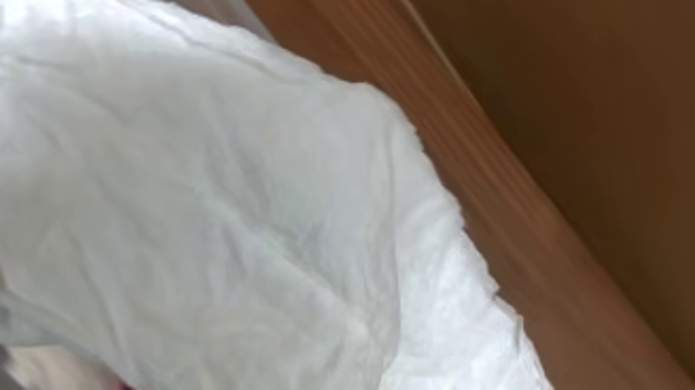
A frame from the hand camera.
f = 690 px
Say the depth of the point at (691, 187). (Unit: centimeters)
Around 33.6 centimeters
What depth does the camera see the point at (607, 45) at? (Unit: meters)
Around 0.334 meters
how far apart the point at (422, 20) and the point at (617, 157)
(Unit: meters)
Around 0.151 meters
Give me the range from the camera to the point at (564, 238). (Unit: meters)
Around 0.422 meters
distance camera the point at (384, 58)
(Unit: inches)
Around 16.8 inches
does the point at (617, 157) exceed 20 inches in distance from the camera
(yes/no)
No
